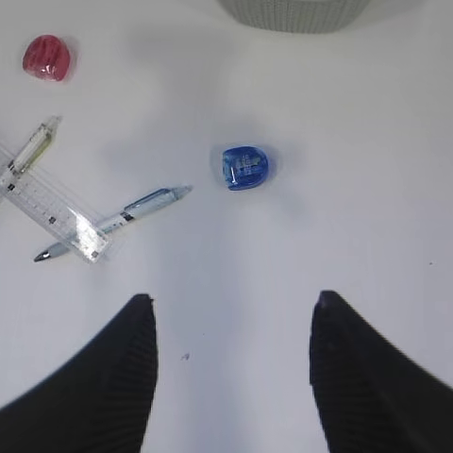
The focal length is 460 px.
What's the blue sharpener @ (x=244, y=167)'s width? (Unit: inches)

It measures about 1.6 in.

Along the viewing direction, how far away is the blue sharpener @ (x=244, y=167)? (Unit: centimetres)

The blue sharpener @ (x=244, y=167) sits about 40.3 cm away.

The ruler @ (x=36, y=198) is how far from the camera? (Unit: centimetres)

Around 42.8 cm.

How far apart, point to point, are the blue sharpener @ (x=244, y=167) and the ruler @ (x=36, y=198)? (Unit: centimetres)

About 19.5 cm, straight-line.

